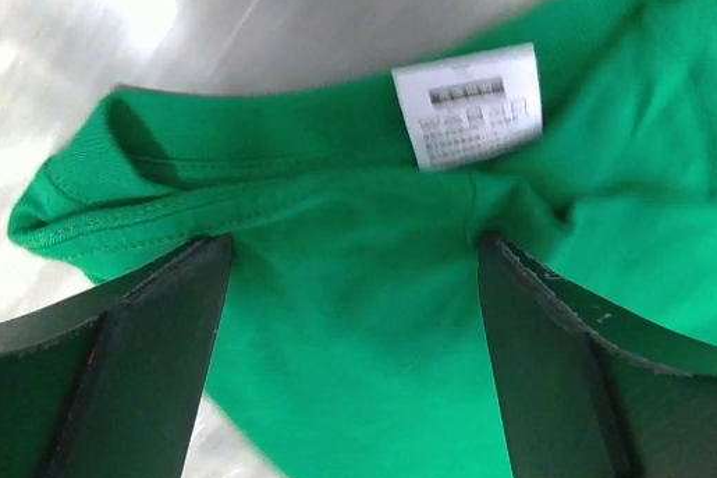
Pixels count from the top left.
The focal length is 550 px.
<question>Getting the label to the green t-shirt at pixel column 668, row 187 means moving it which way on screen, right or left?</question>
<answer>Right.</answer>
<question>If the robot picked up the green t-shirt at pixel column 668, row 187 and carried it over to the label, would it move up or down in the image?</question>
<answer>Up.</answer>
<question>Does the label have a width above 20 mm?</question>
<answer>Yes.</answer>
